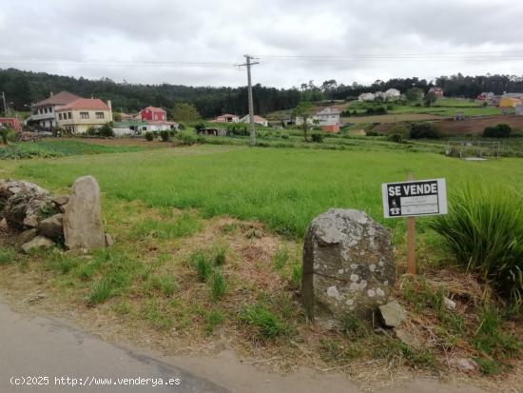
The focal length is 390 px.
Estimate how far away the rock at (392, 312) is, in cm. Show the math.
Edge pixels: (381, 319), (405, 309)
Real size ≈ 21.1 cm
Size in pixels = √((405 − 381)² + (319 − 309)²) = 26 px
Distance = focal length × real size / size in pixels = 390 × 21.1 / 26 = 316.5 cm
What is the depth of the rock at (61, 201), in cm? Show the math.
Edge pixels: (52, 200), (69, 197)
Real size ≈ 25.8 cm
Size in pixels = √((69 − 52)² + (200 − 197)²) = 17 px
Distance = focal length × real size / size in pixels = 390 × 25.8 / 17 = 591.9 cm
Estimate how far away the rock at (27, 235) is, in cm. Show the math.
Edge pixels: (18, 240), (36, 230)
Real size ≈ 30.9 cm
Size in pixels = √((36 − 18)² + (240 − 230)²) = 21 px
Distance = focal length × real size / size in pixels = 390 × 30.9 / 21 = 573.9 cm
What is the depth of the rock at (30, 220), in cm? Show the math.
Edge pixels: (23, 220), (38, 220)
Real size ≈ 23.4 cm
Size in pixels = 38 − 23 = 15 px
Distance = focal length × real size / size in pixels = 390 × 23.4 / 15 = 608.4 cm
